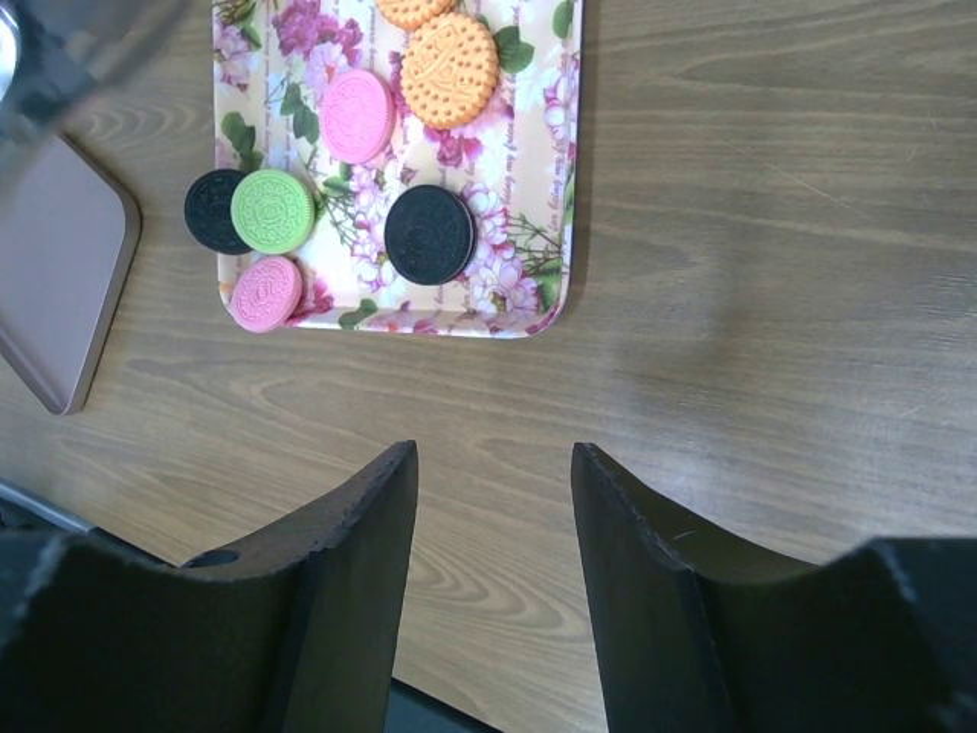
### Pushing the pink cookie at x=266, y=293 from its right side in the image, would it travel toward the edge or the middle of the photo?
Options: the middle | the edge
the edge

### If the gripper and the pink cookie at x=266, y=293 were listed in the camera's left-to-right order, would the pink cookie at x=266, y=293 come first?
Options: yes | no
yes

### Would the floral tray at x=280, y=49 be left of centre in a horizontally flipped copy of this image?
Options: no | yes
no

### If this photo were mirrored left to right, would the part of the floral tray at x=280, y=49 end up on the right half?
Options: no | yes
yes

